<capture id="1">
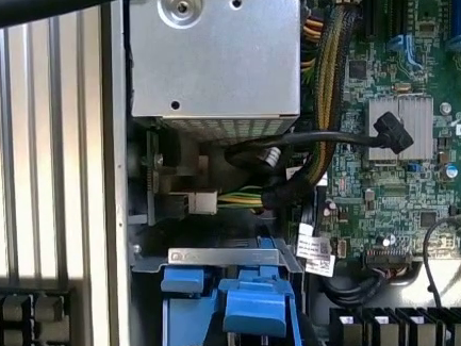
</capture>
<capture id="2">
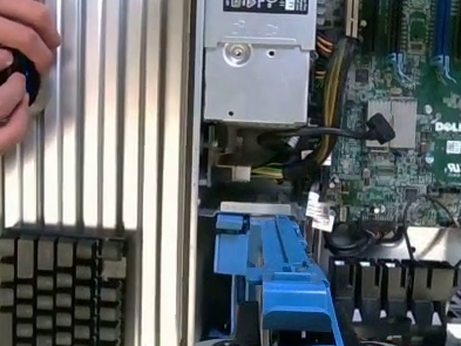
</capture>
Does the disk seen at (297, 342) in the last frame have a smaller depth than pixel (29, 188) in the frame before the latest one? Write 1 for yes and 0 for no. 1
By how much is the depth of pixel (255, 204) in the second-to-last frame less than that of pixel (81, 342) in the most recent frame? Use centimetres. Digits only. 20.5
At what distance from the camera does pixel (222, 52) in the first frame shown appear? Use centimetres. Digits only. 15.6
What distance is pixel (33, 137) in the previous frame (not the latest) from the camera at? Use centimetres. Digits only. 33.1
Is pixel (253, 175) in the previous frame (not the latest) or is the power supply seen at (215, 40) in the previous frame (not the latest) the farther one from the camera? pixel (253, 175) in the previous frame (not the latest)
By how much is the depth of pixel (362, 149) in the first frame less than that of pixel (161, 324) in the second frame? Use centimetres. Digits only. 15.4
